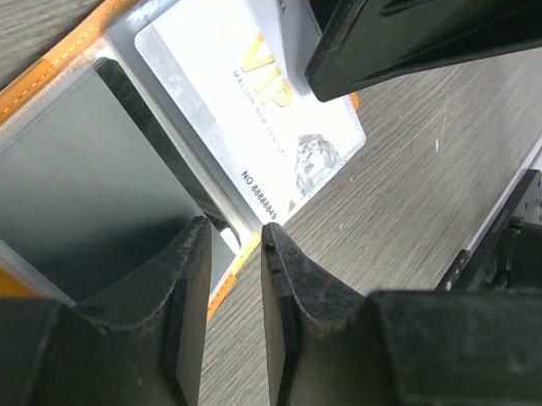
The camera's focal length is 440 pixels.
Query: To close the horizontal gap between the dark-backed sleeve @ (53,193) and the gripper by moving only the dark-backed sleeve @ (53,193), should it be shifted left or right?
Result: right
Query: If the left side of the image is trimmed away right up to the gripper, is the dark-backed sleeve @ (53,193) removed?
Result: yes
